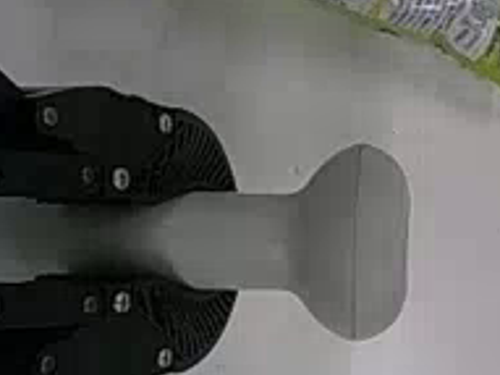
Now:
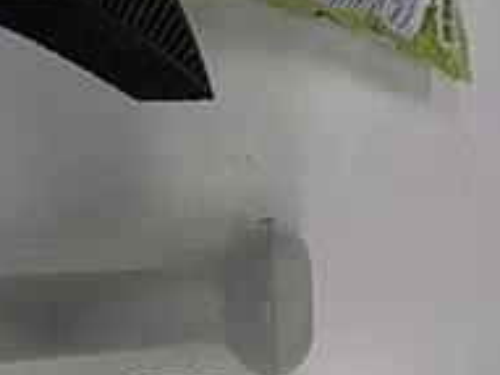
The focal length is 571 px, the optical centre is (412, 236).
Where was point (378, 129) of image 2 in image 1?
[430, 146]
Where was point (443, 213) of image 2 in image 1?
[486, 233]
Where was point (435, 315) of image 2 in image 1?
[463, 334]
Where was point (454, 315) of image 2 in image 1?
[482, 336]
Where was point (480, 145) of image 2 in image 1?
out of view
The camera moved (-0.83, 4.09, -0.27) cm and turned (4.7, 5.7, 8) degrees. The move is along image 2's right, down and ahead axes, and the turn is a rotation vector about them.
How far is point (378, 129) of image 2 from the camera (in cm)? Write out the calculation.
Same point in image 1: (430, 146)
Lens distortion: small
Without the rotation = (430, 146) rotated by (-4.7, -5.7, -8) degrees = (364, 196)
Disparity in y = 196 − 129 = 67 px
Pixels from centre = 196 − 236 = -40 px
Depth = (focal length × move down − pixels from centre × move ahead) / disparity = (571 × 4.09 − (-40) × (-0.27)) / 67 = (2335.39 − 10.8) / 67 = 2324.59 / 67 = 34.7 cm
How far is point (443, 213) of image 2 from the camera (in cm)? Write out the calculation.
Same point in image 1: (486, 233)
Lens distortion: small
Without the rotation = (486, 233) rotated by (-4.7, -5.7, -8) degrees = (431, 273)
Disparity in y = 273 − 213 = 60 px
Pixels from centre = 273 − 236 = 37 px
Depth = (focal length × move down − pixels from centre × move ahead) / disparity = (571 × 4.09 − 37 × (-0.27)) / 60 = (2335.39 − (-9.99)) / 60 = 2345.38 / 60 = 39.1 cm
